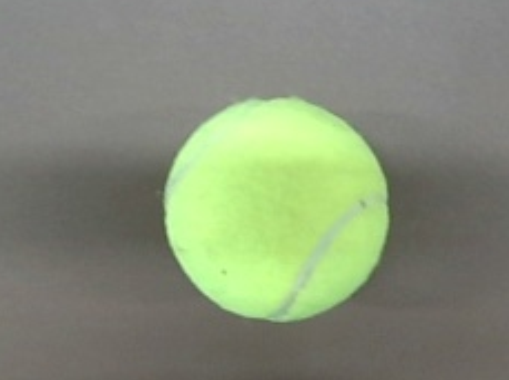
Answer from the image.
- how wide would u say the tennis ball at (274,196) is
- Looks like 6.3 cm.
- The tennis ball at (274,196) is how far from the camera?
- The camera is 23.4 cm from the tennis ball at (274,196).
